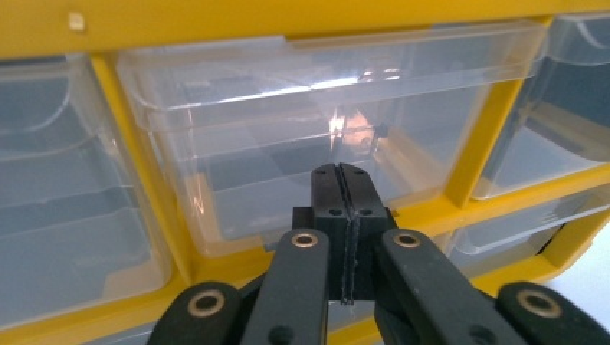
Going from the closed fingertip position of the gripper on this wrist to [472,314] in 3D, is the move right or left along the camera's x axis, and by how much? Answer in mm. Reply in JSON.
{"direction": "right", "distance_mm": 17}

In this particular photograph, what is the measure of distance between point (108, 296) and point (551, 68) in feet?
0.581

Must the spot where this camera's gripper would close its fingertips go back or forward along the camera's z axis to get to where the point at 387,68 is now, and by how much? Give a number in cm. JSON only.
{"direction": "back", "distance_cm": 2.4}

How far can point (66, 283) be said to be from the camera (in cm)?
9.7

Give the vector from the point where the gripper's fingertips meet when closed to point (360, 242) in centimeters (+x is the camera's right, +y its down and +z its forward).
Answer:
(0.4, 1.2, -3.2)

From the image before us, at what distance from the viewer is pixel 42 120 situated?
6.2 centimetres

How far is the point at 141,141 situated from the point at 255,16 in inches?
1.63

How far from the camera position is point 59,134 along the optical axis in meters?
0.067

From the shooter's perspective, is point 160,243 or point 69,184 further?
point 160,243

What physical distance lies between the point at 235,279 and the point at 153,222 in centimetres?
3.0

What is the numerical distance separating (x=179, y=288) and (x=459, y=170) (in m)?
0.124

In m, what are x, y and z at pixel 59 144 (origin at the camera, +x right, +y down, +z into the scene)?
(-0.055, -0.006, 0.069)

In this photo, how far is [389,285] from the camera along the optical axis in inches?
2.83

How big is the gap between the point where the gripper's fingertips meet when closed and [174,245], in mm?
56

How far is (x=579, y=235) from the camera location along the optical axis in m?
0.211

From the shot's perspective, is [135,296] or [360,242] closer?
[360,242]

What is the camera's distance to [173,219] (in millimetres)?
97

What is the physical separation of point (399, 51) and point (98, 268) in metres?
0.111

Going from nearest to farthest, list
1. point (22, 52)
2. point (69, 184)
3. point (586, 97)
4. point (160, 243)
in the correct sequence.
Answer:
point (22, 52) < point (69, 184) < point (160, 243) < point (586, 97)

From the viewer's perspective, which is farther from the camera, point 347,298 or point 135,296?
point 135,296

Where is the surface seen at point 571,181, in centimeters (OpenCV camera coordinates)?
(14.5, 0.5, 16.7)

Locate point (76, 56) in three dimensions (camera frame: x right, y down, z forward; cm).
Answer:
(-4.4, -2.2, 6.0)

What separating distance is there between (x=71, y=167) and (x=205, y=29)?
0.047 m

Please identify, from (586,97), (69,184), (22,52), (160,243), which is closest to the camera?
(22,52)

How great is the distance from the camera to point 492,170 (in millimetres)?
141

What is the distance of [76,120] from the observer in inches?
2.60

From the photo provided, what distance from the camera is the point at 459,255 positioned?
192mm
